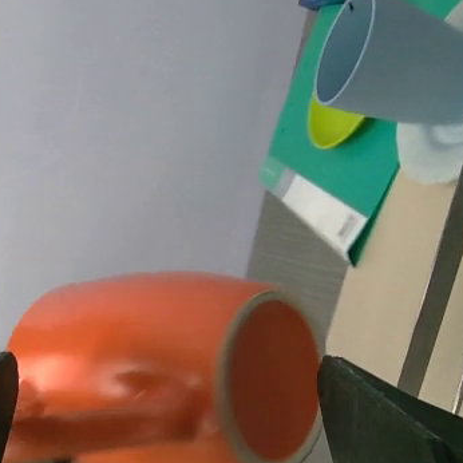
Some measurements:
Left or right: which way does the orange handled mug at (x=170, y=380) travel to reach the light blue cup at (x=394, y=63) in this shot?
right
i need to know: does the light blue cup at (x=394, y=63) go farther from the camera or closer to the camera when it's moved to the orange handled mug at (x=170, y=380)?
closer
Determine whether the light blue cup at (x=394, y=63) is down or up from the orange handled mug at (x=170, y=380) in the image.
up
